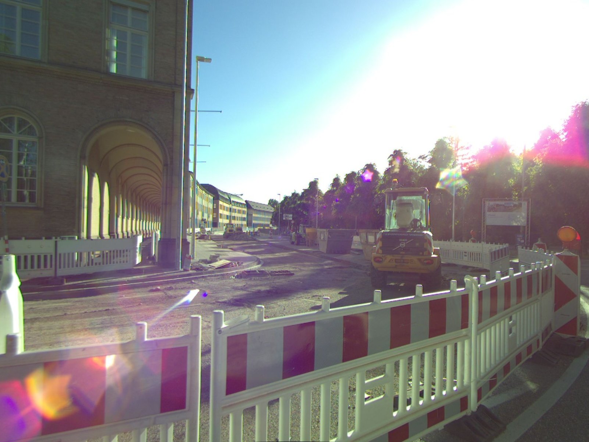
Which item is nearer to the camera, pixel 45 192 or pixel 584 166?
pixel 45 192

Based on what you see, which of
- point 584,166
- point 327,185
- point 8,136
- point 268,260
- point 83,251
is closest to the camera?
point 83,251

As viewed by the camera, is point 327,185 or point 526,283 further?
point 327,185

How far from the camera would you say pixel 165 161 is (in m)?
12.5

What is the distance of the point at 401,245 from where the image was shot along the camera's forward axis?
30.2 ft

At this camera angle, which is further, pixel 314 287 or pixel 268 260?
pixel 268 260

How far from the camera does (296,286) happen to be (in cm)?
972

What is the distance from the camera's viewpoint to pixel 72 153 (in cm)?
1136

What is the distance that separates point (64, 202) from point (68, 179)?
702 millimetres

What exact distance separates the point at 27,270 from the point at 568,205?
2840cm

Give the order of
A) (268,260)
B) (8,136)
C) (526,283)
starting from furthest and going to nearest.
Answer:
(268,260)
(8,136)
(526,283)

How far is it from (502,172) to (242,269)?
25192 mm

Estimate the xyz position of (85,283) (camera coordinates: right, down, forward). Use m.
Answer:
(-5.23, 1.52, 9.10)

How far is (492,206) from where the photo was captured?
24.3 m

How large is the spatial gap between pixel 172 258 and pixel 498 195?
21502mm

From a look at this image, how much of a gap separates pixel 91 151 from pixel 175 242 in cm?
507

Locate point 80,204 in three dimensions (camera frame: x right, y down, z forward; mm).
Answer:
(-6762, -484, 11514)

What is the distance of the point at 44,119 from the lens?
11.0m

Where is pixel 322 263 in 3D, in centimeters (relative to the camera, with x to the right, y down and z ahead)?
(130, 187, 1663)

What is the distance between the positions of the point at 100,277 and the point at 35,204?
3.45 metres

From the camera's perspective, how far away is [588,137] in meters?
23.7

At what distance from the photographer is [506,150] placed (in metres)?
28.8

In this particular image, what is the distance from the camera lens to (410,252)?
9.15m
